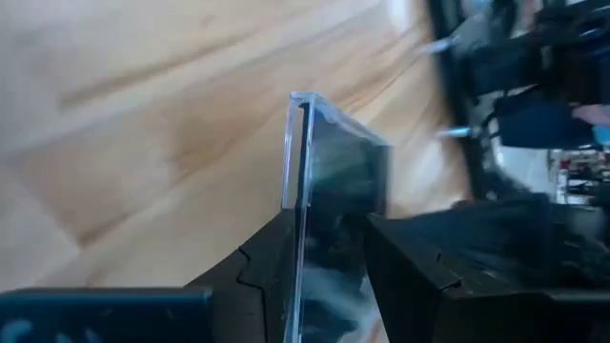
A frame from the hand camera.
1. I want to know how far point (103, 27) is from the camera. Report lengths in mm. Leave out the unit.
116
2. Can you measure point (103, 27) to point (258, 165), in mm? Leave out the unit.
91
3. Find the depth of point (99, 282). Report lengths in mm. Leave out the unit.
114
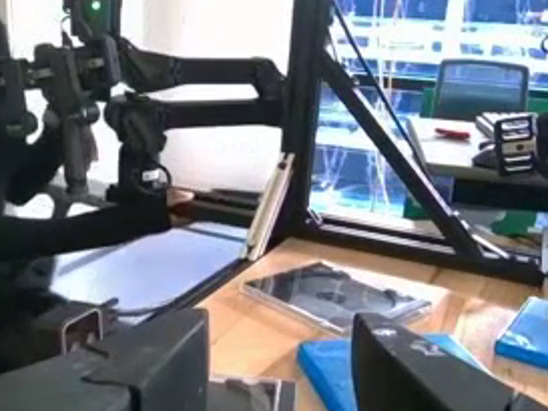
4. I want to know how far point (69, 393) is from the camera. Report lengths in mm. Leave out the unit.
64
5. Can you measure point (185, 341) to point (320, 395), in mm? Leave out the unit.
394
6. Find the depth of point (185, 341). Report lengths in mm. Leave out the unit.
90
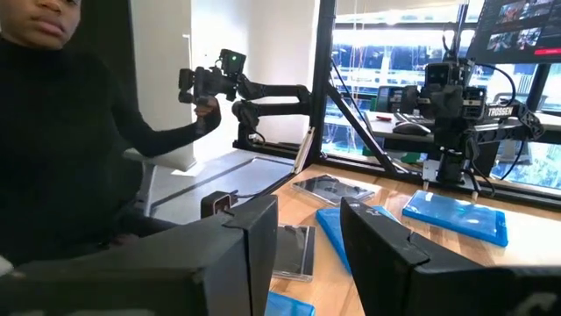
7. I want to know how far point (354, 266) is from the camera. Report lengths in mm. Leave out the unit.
90
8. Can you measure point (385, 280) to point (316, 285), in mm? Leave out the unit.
305
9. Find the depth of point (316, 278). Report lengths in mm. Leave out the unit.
358
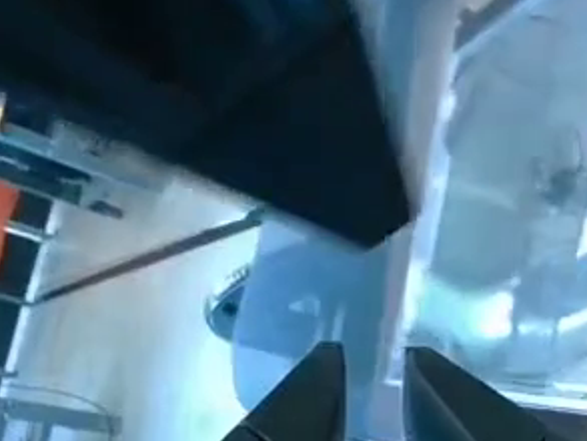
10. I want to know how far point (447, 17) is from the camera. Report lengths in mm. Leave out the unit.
311
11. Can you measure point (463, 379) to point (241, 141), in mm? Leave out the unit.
45
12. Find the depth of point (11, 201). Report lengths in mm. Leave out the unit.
3064
